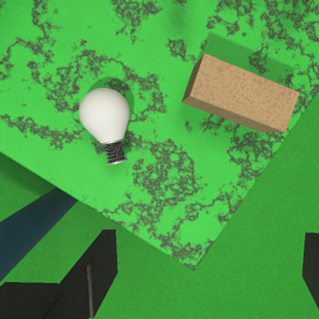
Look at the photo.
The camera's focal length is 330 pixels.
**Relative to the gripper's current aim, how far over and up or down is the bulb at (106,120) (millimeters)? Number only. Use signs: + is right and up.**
(-113, 33)

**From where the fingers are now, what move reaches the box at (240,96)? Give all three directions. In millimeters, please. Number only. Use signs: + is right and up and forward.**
(31, 60, 242)

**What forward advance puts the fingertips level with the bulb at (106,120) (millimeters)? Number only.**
239

